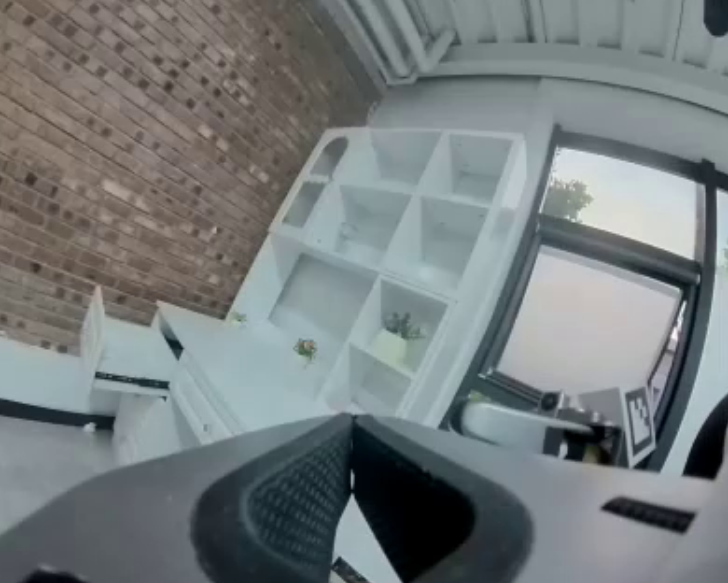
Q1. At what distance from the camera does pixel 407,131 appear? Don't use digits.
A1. One hundred fourteen centimetres

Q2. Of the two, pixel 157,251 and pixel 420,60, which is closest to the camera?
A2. Pixel 157,251

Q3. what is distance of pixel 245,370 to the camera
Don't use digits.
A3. Eighty-eight centimetres

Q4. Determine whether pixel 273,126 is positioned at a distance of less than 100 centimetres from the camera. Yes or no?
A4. No

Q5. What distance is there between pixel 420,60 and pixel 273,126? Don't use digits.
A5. Ninety-two centimetres

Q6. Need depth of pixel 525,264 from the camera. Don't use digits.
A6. One hundred thirty-five centimetres

